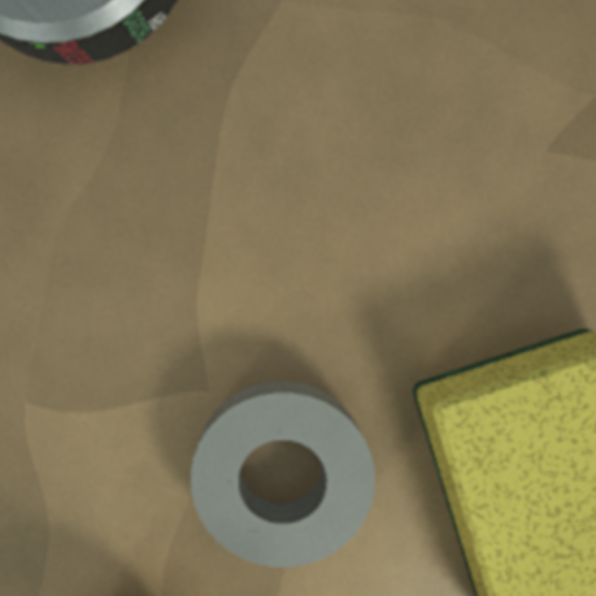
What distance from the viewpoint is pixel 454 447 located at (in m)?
0.217

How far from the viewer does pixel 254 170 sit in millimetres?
238

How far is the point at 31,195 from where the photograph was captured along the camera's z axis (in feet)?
0.766

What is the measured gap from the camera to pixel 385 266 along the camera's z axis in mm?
243

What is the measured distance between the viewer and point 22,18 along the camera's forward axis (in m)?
0.195

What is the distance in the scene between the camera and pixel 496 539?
22.1cm

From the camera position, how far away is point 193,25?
0.232m
